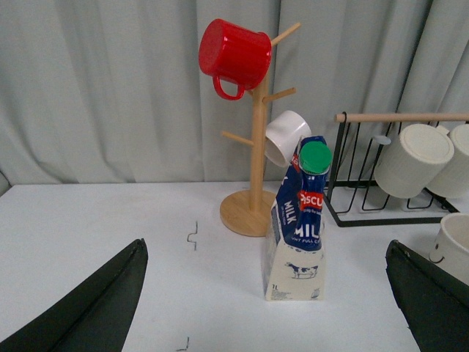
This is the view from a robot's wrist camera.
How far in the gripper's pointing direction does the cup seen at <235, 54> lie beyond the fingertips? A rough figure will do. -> 29 cm
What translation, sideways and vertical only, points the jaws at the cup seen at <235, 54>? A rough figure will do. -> left 1 cm / up 3 cm
